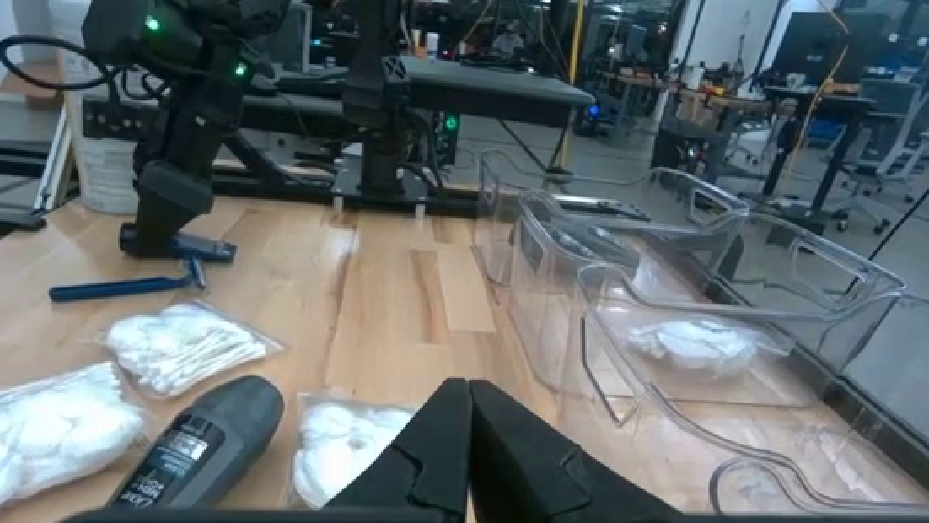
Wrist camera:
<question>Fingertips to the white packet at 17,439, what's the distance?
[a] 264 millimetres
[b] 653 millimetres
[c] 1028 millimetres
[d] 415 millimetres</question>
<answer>[a] 264 millimetres</answer>
